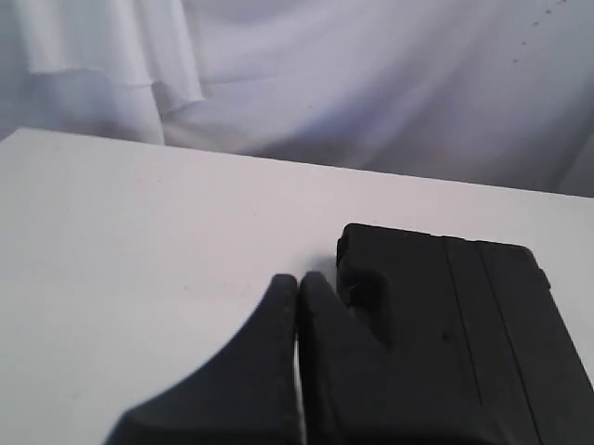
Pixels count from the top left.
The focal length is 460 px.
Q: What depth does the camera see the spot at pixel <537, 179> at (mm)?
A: 923 mm.
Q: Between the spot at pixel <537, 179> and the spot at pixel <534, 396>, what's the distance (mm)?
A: 660 mm.
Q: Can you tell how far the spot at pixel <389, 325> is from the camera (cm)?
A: 41.4 cm.
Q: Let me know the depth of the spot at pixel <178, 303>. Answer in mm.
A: 492 mm.
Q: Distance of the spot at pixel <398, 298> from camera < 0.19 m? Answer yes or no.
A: No.
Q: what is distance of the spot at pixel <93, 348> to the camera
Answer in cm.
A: 44.3 cm.
